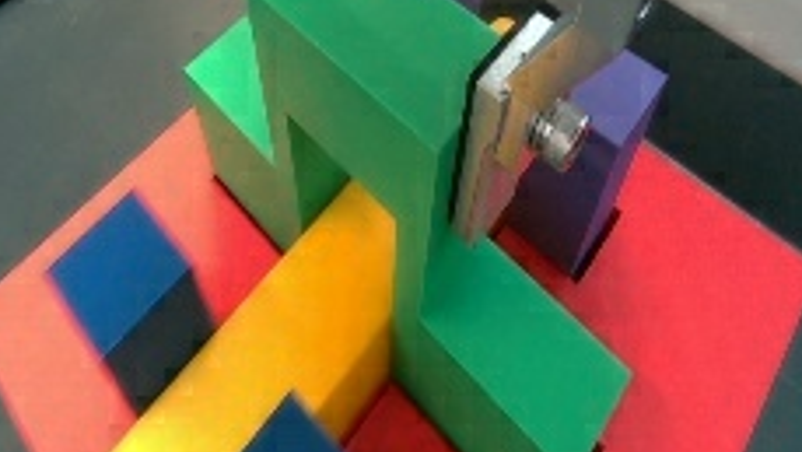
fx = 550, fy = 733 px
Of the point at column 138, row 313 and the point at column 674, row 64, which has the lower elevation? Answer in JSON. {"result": "point at column 674, row 64"}
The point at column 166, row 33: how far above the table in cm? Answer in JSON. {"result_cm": 0.0}
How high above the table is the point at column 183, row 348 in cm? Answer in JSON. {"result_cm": 8.4}
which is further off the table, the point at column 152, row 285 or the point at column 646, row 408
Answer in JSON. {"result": "point at column 152, row 285"}
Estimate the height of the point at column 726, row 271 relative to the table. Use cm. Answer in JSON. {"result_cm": 5.4}
